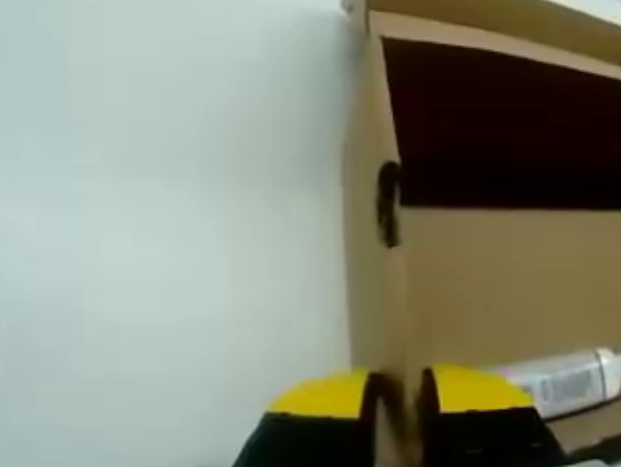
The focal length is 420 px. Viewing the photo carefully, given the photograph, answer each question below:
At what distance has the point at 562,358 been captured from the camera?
0.159m

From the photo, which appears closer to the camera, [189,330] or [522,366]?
[522,366]

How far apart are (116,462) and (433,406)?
0.495 ft

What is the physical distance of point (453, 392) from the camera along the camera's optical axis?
90 millimetres

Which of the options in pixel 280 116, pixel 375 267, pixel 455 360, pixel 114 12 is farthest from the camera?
pixel 114 12

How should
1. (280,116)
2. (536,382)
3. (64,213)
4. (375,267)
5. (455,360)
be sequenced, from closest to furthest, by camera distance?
(375,267) < (536,382) < (455,360) < (64,213) < (280,116)

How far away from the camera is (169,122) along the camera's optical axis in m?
0.235

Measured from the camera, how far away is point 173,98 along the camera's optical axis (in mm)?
243

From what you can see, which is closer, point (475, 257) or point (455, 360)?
point (455, 360)

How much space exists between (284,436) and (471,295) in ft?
0.468

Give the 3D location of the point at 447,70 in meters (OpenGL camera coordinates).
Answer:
(0.058, 0.070, -0.163)

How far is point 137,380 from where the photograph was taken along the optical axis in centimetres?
17.2

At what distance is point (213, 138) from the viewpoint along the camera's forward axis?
232 millimetres

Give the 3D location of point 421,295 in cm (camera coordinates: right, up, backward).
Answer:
(5.2, -3.0, -19.5)

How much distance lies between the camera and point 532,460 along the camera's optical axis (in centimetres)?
6.3

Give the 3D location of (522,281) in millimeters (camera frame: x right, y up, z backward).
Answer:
(110, -27, -199)

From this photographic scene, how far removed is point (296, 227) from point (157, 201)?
7.6 centimetres

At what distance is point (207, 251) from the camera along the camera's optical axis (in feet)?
0.663

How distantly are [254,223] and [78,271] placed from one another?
9.8 cm

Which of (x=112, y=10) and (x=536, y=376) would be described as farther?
(x=112, y=10)

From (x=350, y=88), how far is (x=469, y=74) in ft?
0.343

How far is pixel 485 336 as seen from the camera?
0.186 m

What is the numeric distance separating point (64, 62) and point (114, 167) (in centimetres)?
11.9
